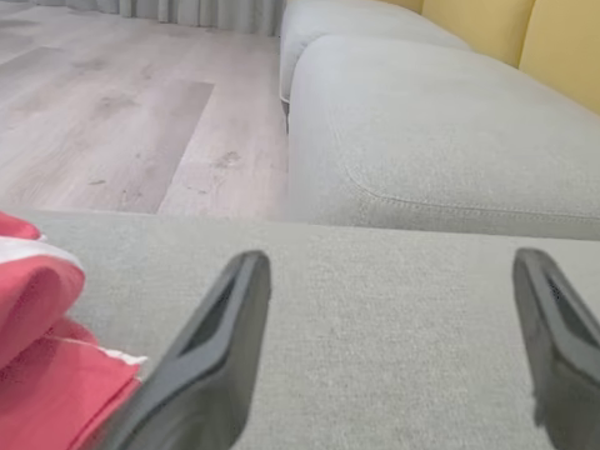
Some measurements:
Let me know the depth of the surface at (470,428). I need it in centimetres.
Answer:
It's about 25.6 cm away.
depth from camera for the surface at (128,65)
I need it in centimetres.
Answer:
The surface at (128,65) sits about 246.5 cm away.
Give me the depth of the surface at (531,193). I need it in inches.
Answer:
Looks like 26.1 in.
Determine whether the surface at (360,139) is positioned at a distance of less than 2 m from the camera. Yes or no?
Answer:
Yes.
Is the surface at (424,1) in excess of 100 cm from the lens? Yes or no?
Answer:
Yes.
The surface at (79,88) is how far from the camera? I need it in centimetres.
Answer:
Looks like 208.5 cm.
